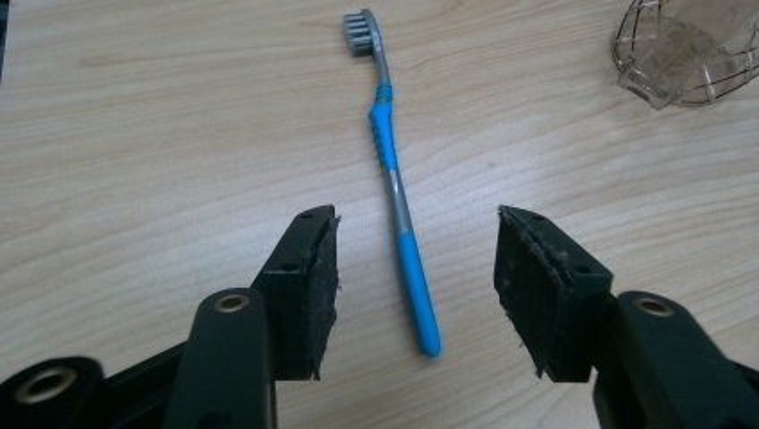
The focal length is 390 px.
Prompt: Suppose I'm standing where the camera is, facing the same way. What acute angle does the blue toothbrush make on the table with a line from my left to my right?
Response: 78 degrees.

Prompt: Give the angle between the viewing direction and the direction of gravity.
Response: 24 degrees.

